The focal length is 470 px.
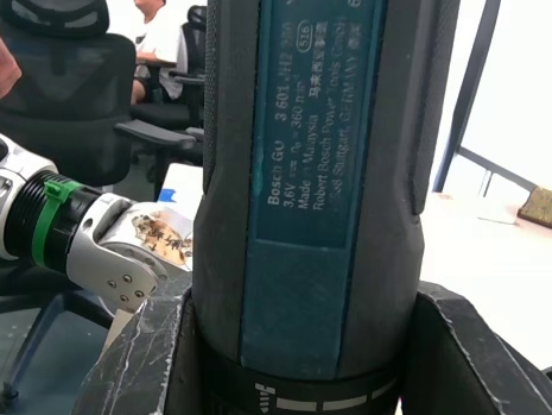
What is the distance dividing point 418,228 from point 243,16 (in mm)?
38

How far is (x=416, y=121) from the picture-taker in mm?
64

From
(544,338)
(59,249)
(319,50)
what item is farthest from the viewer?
(544,338)

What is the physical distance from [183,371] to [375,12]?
54 millimetres

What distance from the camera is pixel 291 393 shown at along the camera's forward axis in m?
0.070

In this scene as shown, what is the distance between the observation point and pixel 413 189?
0.066 m

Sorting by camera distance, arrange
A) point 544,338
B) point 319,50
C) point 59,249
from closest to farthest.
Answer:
1. point 319,50
2. point 59,249
3. point 544,338

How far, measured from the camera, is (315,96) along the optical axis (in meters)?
0.062

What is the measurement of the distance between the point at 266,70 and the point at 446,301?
4.5cm

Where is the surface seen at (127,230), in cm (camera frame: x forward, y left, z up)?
(25.5, 8.1, -1.3)

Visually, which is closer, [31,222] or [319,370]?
[319,370]

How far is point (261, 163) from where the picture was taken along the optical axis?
6.4cm

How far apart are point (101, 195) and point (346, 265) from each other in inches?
9.42

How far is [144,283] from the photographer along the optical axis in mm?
253

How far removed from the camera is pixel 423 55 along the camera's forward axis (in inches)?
2.46

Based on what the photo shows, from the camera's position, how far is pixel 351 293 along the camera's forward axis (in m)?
0.066

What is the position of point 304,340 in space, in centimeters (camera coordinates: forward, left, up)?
(6.8, -0.4, -1.9)

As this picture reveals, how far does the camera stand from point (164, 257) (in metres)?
0.251

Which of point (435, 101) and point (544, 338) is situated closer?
point (435, 101)

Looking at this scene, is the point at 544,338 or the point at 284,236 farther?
the point at 544,338

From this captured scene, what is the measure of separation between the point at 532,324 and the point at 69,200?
0.380m

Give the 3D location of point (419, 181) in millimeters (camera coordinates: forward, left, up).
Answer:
(67, -20, 4)

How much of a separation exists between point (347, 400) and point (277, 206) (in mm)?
32
